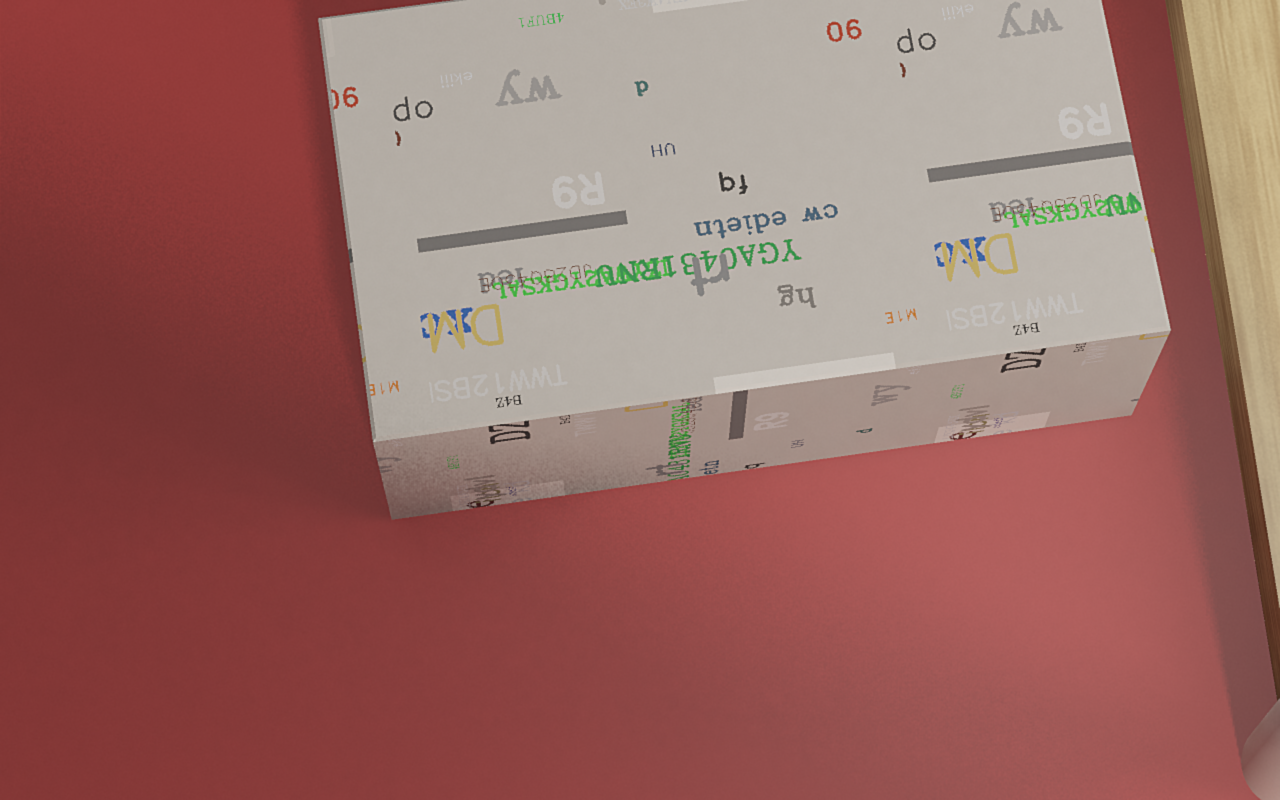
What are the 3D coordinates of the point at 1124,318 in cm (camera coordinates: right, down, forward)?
(10.2, -1.7, 70.3)

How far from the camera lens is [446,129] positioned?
0.716 meters

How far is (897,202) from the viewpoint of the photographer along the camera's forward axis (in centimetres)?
71.1

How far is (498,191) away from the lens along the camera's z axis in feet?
2.335

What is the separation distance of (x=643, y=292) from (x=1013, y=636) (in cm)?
11.8

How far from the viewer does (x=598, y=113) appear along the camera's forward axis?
28.25 inches

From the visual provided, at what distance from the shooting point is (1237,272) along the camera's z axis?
0.751 meters

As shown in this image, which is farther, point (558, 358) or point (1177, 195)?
point (1177, 195)

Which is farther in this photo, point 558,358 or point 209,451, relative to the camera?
point 209,451

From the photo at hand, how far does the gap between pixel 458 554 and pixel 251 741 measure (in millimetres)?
62

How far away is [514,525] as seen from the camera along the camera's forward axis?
0.750m

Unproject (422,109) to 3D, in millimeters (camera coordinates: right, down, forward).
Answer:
(-47, -62, 718)

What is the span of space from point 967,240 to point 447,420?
0.383ft

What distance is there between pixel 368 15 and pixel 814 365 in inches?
4.91

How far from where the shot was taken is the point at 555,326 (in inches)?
27.64

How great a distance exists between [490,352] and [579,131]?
5.3 centimetres

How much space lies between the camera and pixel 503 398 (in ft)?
2.287

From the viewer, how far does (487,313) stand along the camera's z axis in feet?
2.307

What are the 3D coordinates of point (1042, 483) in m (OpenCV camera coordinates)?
(0.091, 0.019, 0.754)

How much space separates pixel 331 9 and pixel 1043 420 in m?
0.194
